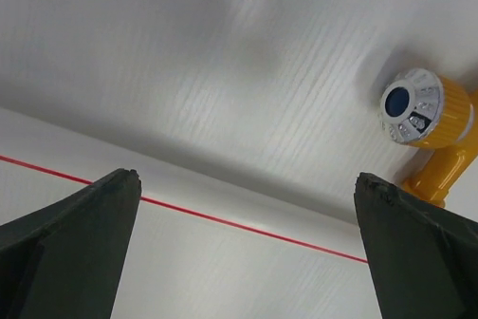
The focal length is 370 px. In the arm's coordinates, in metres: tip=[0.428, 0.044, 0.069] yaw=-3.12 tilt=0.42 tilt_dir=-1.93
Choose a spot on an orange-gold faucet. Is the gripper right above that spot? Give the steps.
Orange-gold faucet: pixel (429, 112)
Where the gripper would land: (229, 121)
Error right in the image ≈ 0.088 m
Error up in the image ≈ 0.015 m
Image right, in the arm's axes = (cos(yaw), sin(yaw)) = (cos(-3.12), sin(-3.12)) = (-1.000, -0.022)
Image up, in the arm's axes = (-sin(yaw), cos(yaw)) = (0.022, -1.000)
Move = error right × image right + error up × image up = 0.088 × (-1.000, -0.022) + 0.015 × (0.022, -1.000) = (-0.088, -0.017) m
New position = tip + move = (0.428, 0.044) + (-0.088, -0.017) = (0.340, 0.027) m
Length of the move = √((-0.088)² + (-0.017)²) = 0.090 m
Lined up (within 0.02 m)? 0.090 ≥ 0.02, so no
